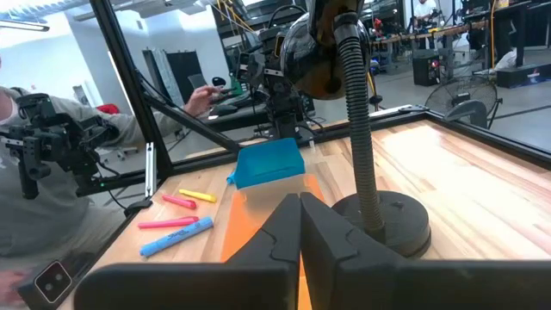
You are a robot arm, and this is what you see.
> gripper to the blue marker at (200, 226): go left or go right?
Left.
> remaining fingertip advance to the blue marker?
12.0 inches.
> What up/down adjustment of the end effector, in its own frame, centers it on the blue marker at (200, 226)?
8.7 inches down.
